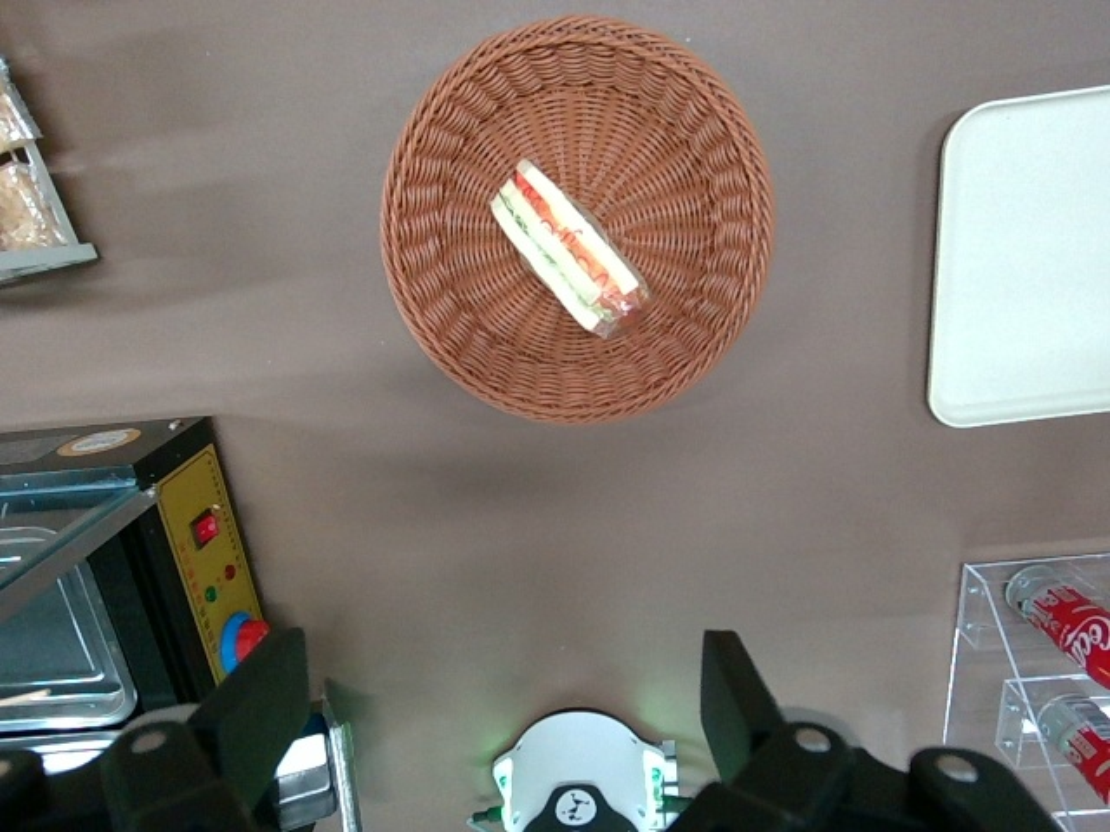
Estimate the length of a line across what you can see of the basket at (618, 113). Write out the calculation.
Physical size ≈ 28.8 cm
Edges: (382, 219), (772, 219)
Size in pixels = 772 − 382 = 390 px
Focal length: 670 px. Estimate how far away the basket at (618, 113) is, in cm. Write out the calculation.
Depth = focal length × physical size / size in pixels = 670 × 28.8 / 390 = 49.5 cm
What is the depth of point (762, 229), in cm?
49.4
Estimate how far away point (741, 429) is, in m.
0.606
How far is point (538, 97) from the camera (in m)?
0.507
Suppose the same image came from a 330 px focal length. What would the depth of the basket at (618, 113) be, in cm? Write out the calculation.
Depth = focal length × physical size / size in pixels = 330 × 28.8 / 390 = 24.4 cm
